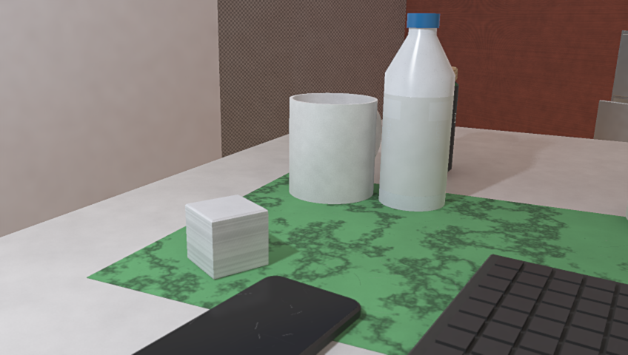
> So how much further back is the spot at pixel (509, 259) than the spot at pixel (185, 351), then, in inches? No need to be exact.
4 inches.
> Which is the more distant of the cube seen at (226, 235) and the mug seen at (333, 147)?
The mug.
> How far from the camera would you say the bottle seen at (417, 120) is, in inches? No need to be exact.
20 inches.
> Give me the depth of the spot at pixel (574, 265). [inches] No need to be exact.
17 inches.
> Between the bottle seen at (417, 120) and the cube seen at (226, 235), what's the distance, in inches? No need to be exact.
9 inches.
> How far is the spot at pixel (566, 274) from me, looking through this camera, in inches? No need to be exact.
15 inches.
